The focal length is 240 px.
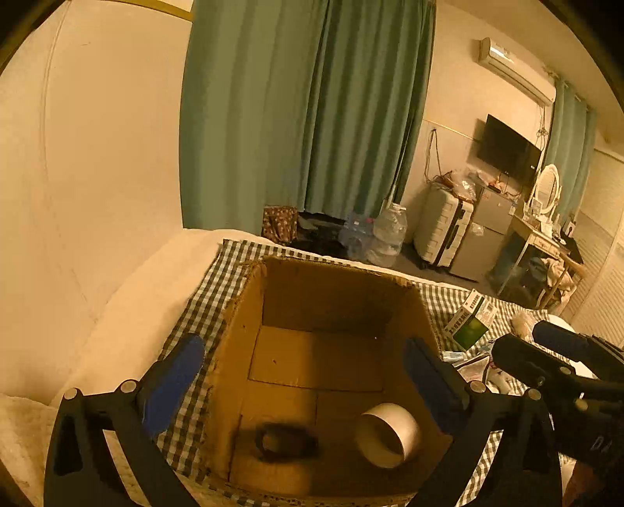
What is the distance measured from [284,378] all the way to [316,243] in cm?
137.9

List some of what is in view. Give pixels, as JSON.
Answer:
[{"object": "white tape roll", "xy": [390, 435]}, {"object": "desk", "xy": [542, 242]}, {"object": "open cardboard box", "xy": [250, 312]}, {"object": "wall", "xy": [98, 156]}]

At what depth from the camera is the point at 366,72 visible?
1406 mm

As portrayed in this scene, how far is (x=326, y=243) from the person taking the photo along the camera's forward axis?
1669 millimetres

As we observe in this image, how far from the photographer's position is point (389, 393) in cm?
30.1

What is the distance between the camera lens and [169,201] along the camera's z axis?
46.7 centimetres

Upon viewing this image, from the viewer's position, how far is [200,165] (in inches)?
24.99

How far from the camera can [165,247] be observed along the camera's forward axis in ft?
1.564

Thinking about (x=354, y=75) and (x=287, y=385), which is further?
(x=354, y=75)

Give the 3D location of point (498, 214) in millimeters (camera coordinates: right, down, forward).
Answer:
(1506, -398, 1364)

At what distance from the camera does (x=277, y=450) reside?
23.2cm

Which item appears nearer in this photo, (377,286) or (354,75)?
(377,286)

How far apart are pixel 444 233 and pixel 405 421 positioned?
1.705 m

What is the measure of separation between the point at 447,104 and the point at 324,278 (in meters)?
2.036

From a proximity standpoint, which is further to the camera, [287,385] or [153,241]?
[153,241]

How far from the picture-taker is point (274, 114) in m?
1.074

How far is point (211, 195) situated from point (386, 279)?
66.8 cm

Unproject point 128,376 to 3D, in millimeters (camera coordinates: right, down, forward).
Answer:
(-253, 160, 253)
